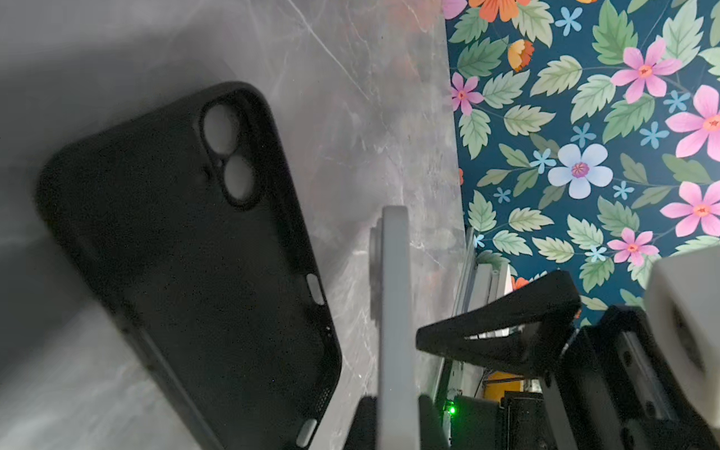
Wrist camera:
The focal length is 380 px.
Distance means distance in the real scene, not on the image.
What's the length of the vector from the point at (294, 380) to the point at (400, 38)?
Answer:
10.0 inches
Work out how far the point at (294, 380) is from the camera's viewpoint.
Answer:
7.3 inches
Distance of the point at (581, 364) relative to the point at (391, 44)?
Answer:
9.4 inches
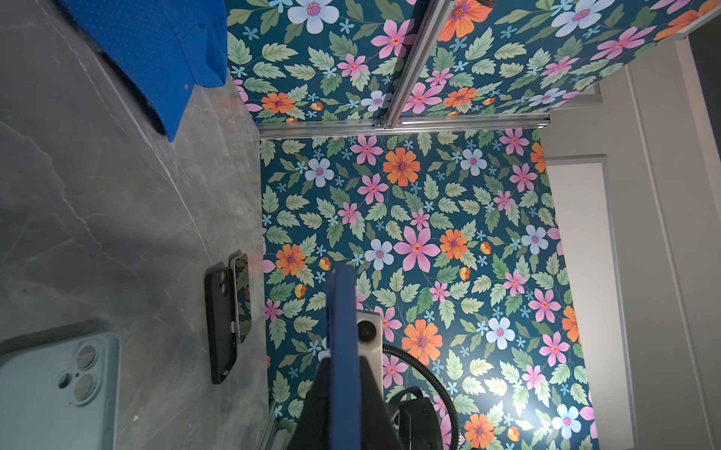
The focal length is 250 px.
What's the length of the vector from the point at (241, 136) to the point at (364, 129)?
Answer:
14.8 inches
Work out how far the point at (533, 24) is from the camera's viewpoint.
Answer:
19.2 inches
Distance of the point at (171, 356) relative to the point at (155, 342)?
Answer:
1.4 inches
